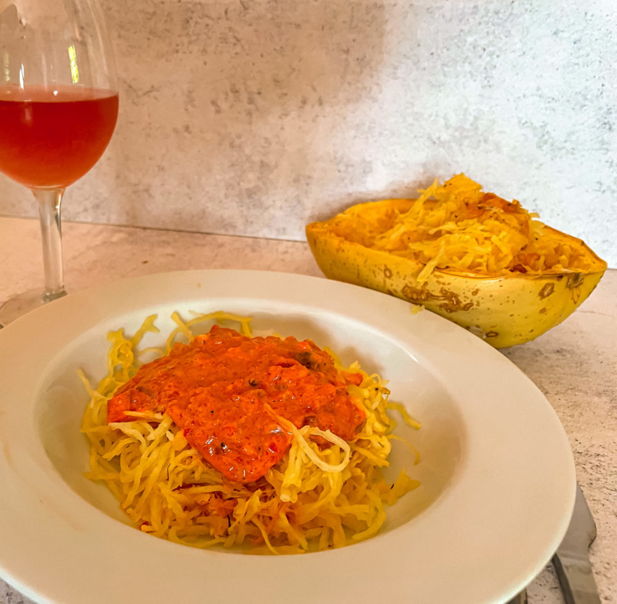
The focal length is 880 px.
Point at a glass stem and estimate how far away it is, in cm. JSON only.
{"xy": [52, 241], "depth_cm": 56.1}
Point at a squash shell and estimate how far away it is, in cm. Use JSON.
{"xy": [454, 288], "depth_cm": 52.8}
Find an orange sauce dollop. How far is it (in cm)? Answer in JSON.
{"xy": [242, 398], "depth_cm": 44.4}
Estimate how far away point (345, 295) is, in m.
0.550
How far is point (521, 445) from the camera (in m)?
0.420
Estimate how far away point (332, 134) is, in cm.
68.3
